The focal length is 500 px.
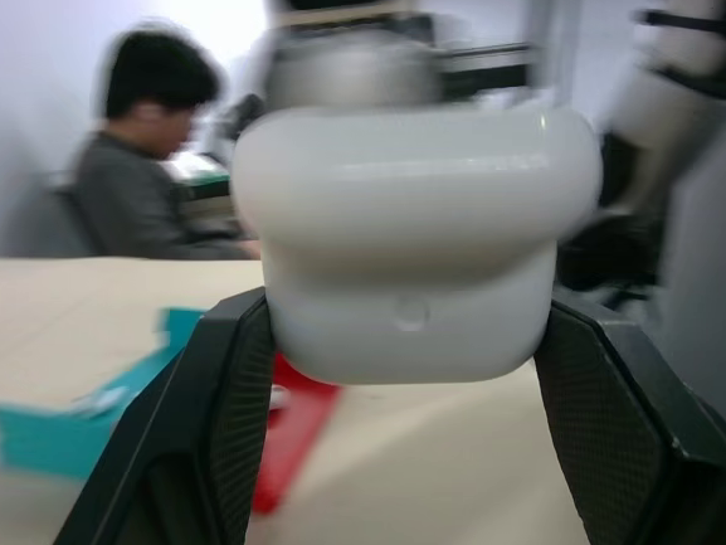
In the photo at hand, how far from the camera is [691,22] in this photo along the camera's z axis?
0.267 m

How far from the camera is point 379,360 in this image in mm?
86

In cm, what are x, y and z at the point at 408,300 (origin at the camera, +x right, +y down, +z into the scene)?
(0.7, 0.5, 8.1)

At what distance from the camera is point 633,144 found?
305mm

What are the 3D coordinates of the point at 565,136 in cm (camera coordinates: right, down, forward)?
(3.0, -2.0, 7.2)

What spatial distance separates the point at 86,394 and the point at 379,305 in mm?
339

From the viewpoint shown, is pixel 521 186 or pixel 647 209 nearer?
pixel 521 186

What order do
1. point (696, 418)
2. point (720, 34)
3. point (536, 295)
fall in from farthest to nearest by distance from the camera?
point (720, 34), point (536, 295), point (696, 418)

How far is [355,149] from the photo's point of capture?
0.072 metres

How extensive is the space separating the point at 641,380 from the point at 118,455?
0.067 meters

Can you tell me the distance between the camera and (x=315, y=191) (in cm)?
7.1

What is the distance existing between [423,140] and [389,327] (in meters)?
0.031

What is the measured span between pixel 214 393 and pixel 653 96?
12.59 inches

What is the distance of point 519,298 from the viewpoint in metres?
0.081

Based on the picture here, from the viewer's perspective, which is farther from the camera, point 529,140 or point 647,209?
point 647,209

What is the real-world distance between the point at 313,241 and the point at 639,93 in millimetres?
302

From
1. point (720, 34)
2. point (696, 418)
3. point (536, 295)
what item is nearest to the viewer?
point (696, 418)

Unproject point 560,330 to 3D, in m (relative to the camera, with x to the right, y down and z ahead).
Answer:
(0.033, 0.010, 0.082)

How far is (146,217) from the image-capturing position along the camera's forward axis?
2.874 feet

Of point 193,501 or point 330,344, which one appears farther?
point 330,344

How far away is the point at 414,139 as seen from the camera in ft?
0.235

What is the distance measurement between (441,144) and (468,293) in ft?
0.080

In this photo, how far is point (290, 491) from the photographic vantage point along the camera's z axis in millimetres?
253
